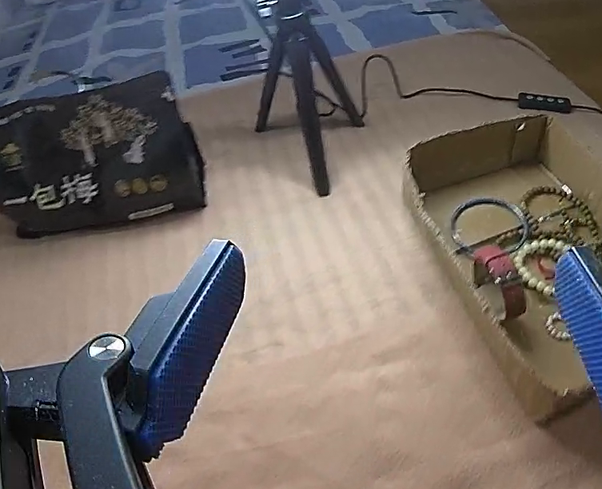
> How far into the scene is point <472, 46>, counting from the camera?
The z-distance from the camera to point <472, 46> is 0.65 m.
> What's the range from the camera to the jewelry seen at <534, 248>?
The camera is separated from the jewelry seen at <534, 248> by 0.40 m.
> From the jewelry seen at <534, 248>, how far is point <342, 456>?
Going straight from the jewelry seen at <534, 248> to point <342, 456> covers 0.24 m.
> How far does the camera sit from point <342, 456>?
The distance between the lens and point <342, 456> is 0.33 m.
> How far do you reckon point <115, 134> is from point <472, 46>?
A string stretched from point <115, 134> to point <472, 46> would measure 0.52 m.
> Between point <477, 384> and point <311, 361>, how far is it?
Taking depth into account, point <311, 361> and point <477, 384> are 0.13 m apart.
